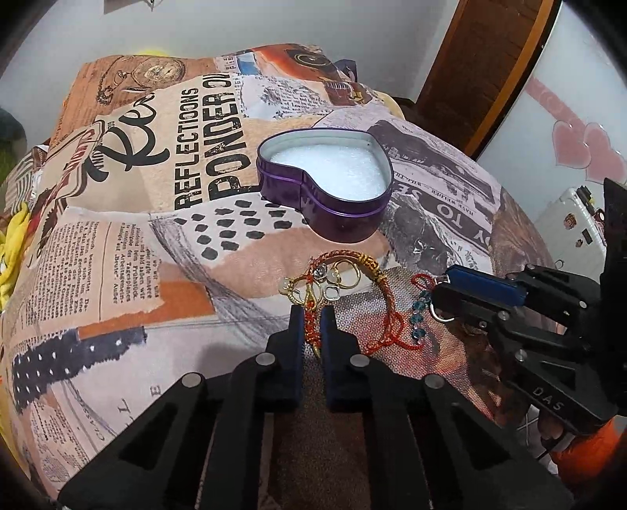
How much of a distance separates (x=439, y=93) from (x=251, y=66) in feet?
5.80

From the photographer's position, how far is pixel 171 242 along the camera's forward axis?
13.4 centimetres

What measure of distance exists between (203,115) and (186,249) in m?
0.18

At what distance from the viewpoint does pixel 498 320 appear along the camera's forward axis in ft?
0.31

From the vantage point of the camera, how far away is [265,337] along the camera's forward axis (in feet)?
0.36

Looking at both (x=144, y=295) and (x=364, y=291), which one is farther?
(x=364, y=291)

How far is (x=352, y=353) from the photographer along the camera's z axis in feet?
0.28

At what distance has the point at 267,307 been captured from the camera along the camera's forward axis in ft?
0.40

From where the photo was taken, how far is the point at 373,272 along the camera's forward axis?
0.15 meters

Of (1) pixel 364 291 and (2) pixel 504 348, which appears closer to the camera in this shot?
(2) pixel 504 348

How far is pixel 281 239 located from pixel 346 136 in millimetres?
111

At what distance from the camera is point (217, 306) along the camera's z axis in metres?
0.11

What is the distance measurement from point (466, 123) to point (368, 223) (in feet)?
6.36

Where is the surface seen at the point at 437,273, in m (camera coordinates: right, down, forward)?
(0.087, 0.014, 0.155)

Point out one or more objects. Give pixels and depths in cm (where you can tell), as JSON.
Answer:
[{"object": "open purple heart-shaped tin", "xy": [327, 188]}, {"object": "red-and-gold braided bracelet", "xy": [386, 290]}, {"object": "bed", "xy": [118, 243], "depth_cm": 10.7}]

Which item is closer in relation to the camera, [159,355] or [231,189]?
[159,355]

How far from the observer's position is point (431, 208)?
18.3 cm

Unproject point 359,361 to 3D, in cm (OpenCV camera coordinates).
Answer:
(1.6, 3.8, 7.8)
